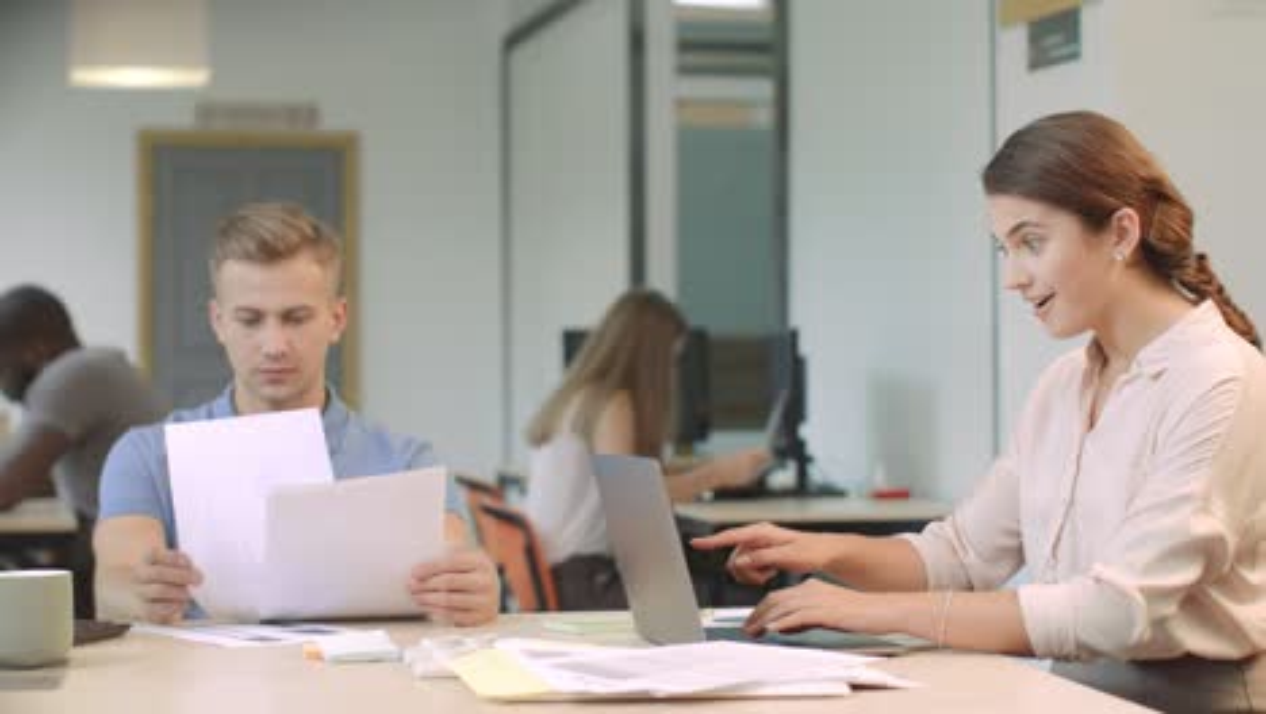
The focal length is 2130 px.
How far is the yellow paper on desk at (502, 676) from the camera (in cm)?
239.1
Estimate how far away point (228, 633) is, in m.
2.932
